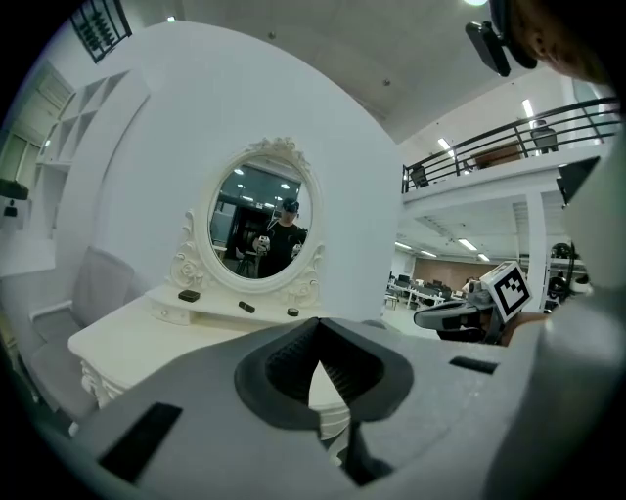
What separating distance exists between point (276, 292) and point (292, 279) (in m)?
0.093

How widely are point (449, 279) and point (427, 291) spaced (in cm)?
122.9

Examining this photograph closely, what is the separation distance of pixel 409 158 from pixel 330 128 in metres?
4.881

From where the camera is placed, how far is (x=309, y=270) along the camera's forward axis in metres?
0.667

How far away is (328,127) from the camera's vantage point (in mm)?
690

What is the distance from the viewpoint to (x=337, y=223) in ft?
2.422

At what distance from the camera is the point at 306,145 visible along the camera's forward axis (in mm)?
648

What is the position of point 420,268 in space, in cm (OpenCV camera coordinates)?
(454.6, 89.1, 556.7)

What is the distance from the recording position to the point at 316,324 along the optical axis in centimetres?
9.7

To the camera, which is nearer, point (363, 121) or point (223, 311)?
point (223, 311)

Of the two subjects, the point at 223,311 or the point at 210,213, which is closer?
the point at 223,311

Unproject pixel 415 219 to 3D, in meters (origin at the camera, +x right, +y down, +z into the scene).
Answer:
(2.365, -0.670, 3.062)

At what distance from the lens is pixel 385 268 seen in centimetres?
88.6

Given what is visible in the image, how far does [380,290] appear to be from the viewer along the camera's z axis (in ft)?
2.885

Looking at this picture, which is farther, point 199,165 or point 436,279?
point 436,279

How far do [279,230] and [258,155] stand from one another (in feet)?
1.166

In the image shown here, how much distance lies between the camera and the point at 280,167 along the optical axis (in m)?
0.629

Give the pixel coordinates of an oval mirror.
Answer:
[260, 219]
